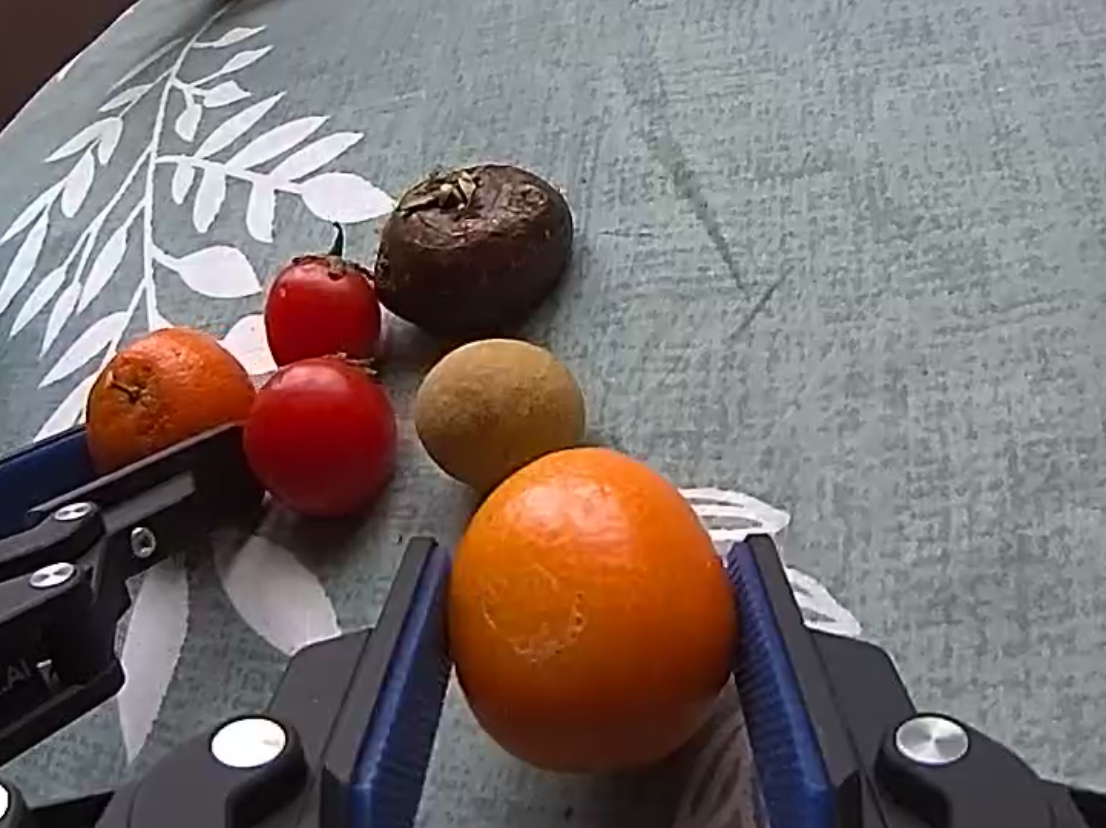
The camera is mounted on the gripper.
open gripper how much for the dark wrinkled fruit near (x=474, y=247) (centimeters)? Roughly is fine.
4 cm
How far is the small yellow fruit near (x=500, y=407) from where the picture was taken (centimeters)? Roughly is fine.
15 cm
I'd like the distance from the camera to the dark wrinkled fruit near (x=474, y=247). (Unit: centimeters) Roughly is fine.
19 cm
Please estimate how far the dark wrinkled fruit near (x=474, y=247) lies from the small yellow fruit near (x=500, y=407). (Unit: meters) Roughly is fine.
0.05 m
